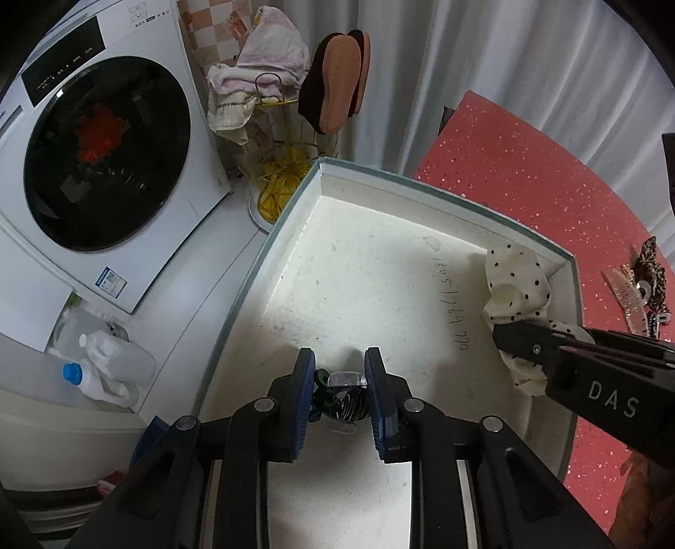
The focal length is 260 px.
more remote of the scrunchie at (516, 286) and the white tray at (445, 197): the white tray
the surface at (307, 328) camera distance: 147 mm
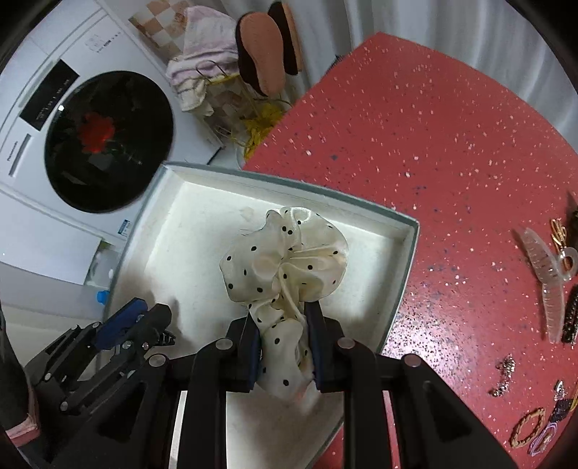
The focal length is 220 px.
more remote of the red table at (452, 144) and the cream polka-dot scrunchie at (286, 260): the red table
the surface at (164, 369) camera distance: 61 mm
